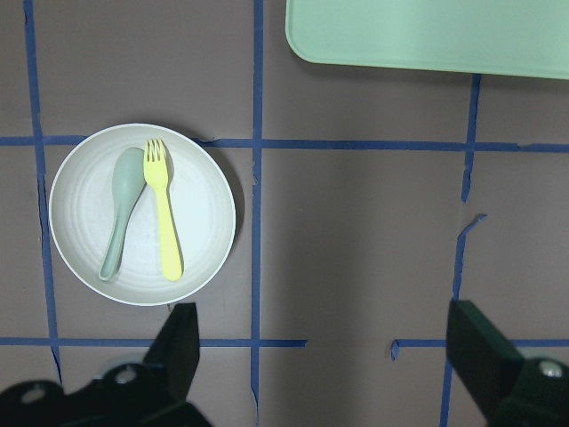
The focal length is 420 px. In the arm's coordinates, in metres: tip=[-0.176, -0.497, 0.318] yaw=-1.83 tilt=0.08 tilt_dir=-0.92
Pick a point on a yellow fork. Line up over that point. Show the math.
Yellow fork: pixel (164, 222)
Going straight down, the gripper lands at: (294, 206)
Offset right in the image ≈ -0.143 m
Offset up in the image ≈ -0.013 m
Image right, in the arm's axes = (cos(yaw), sin(yaw)) = (cos(-1.83), sin(-1.83)) = (-0.256, -0.967)
Image up, in the arm's axes = (-sin(yaw), cos(yaw)) = (0.967, -0.256)
Move = offset right × image right + offset up × image up = -0.143 × (-0.256, -0.967) + (-0.013) × (0.967, -0.256) = (0.024, 0.142) m
Goal = tip + move = (-0.176, -0.497) + (0.024, 0.142) = (-0.152, -0.355) m
Distance to move = √(0.024² + 0.142²) = 0.144 m
Lined up to begin with (within 0.02 m)? 0.144 ≥ 0.02, so no
